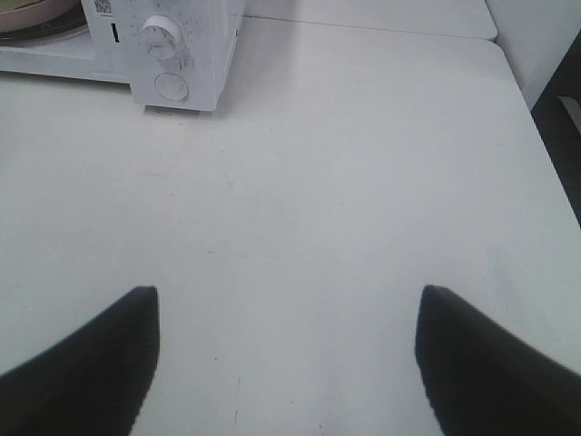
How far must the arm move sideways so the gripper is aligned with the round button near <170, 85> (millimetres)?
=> Approximately 122 mm left.
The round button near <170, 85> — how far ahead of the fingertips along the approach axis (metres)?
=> About 0.406 m.
